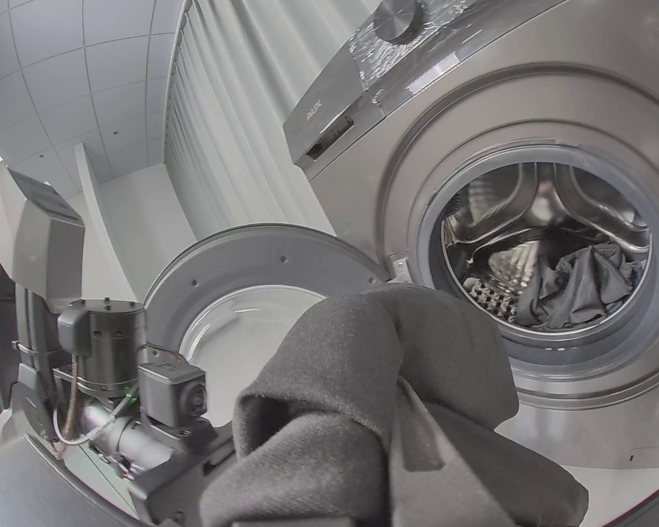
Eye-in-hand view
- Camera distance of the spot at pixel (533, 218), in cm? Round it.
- Maybe 41 centimetres.
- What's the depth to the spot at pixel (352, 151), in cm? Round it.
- About 33 centimetres from the camera.
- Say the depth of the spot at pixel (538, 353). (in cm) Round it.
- The spot at pixel (538, 353) sits about 29 centimetres away.
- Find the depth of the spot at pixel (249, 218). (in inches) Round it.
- It's roughly 74 inches from the lens.
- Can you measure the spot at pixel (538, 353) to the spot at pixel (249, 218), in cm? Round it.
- That's roughly 191 centimetres.
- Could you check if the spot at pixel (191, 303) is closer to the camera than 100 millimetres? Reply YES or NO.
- NO.
